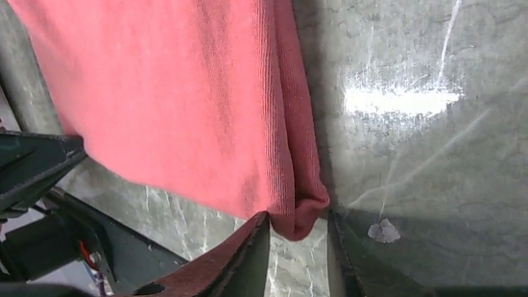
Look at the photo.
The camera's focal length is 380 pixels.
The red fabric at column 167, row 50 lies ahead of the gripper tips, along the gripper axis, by 74 millimetres.
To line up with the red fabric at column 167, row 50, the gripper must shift left.
